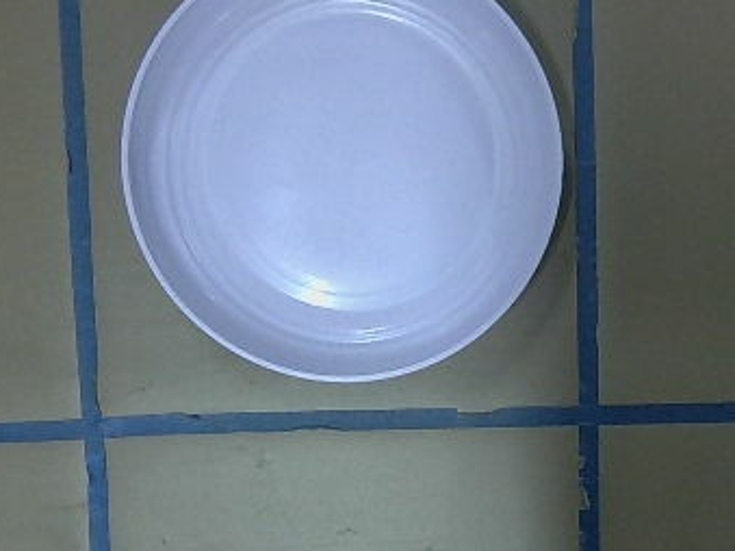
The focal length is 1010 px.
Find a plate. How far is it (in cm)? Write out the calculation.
Pixel: (345, 155)
Endpoints: (122, 159), (562, 159)
Span in the image = 562 - 122 = 440 px
Physical span ≈ 20.3 cm
Depth = focal length * physical span / span in the image = 1010 * 20.3 / 440 = 46.6 cm
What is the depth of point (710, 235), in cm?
48.7
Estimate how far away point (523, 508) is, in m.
0.499
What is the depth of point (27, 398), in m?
0.495
